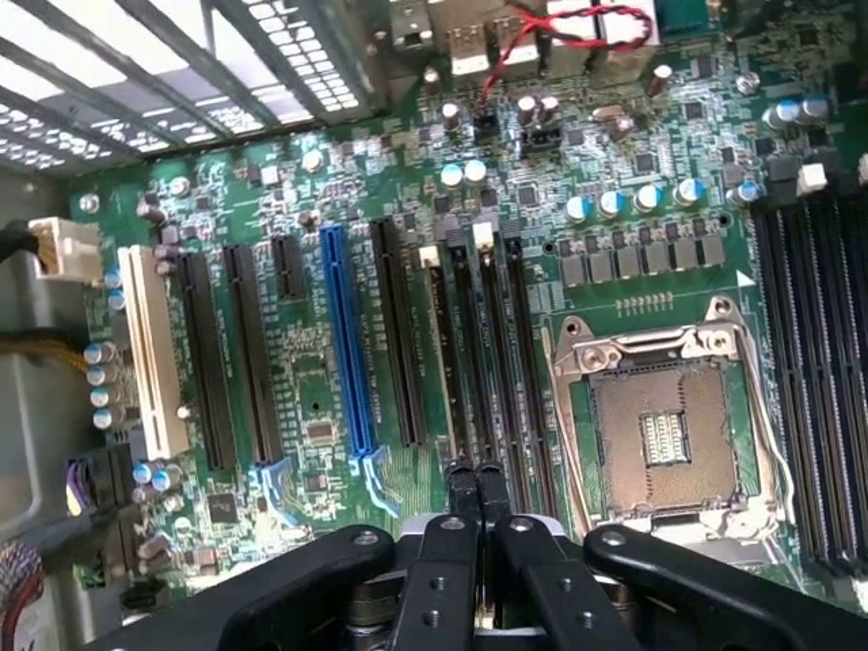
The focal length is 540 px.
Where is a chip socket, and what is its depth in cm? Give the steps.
Pixel: (661, 419)
Endpoints: (653, 366), (676, 512)
Size in the image = sqrt((676 - 653)^2 + (512 - 366)^2) = 148 px
Physical size ≈ 5.7 cm
Distance = focal length * physical size / size in the image = 540 * 5.7 / 148 = 20.8 cm
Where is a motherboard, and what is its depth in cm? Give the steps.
Pixel: (532, 277)
Endpoints: (87, 302), (829, 302)
Size in the image = 829 - 87 = 742 px
Physical size ≈ 29.7 cm
Distance = focal length * physical size / size in the image = 540 * 29.7 / 742 = 21.6 cm
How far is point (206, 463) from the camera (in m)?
0.215
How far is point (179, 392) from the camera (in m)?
0.222
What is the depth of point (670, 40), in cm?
20.2
